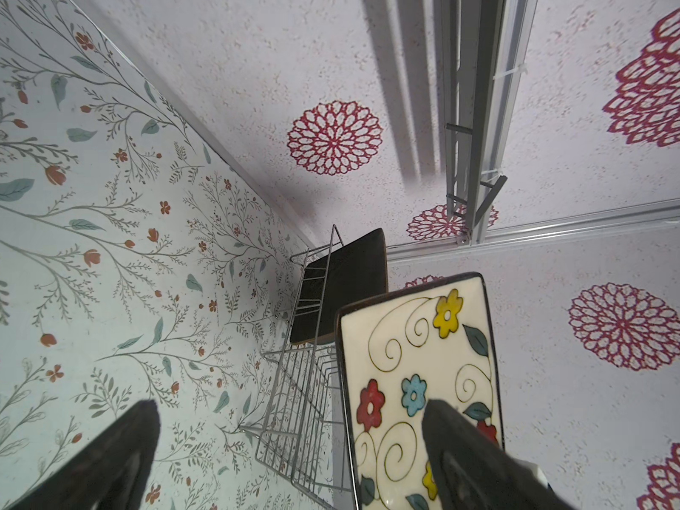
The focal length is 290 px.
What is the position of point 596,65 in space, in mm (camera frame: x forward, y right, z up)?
(440, 331, 233)

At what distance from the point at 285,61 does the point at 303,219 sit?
0.40 metres

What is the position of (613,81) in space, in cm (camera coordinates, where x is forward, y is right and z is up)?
(46.4, 36.8, 22.3)

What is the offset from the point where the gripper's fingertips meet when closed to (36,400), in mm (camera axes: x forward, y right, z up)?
(93, -217, -56)

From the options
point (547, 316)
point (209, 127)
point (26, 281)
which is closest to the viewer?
point (26, 281)

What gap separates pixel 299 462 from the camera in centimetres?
54.1

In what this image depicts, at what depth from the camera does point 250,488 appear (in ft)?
1.35

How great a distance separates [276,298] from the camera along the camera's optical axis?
0.56m

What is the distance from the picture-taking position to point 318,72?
1.332ft

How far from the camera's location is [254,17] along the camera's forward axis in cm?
33.4

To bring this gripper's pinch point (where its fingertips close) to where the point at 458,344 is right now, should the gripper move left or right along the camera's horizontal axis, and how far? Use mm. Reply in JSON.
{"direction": "right", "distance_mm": 140}

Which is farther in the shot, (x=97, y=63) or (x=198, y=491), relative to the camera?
(x=198, y=491)

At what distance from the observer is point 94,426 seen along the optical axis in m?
0.22

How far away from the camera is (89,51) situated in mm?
260

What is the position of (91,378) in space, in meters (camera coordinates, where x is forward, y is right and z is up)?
(0.224, -0.224, -0.104)

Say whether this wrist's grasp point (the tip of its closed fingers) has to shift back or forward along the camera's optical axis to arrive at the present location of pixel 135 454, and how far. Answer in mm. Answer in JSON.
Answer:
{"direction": "back", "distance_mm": 21}

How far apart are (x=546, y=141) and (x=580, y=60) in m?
0.15

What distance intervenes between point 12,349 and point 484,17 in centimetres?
43.3

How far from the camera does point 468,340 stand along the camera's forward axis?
0.34 m

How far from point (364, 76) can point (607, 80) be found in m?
0.33

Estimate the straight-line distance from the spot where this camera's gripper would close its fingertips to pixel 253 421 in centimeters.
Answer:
41.6

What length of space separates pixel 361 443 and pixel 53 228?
33.4 cm

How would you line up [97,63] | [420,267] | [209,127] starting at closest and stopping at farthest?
[97,63] → [209,127] → [420,267]

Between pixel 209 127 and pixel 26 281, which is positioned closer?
pixel 26 281

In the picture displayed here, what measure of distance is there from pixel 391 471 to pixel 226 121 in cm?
50.5

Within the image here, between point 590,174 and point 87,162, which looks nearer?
point 87,162

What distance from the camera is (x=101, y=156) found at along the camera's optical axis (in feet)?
0.85
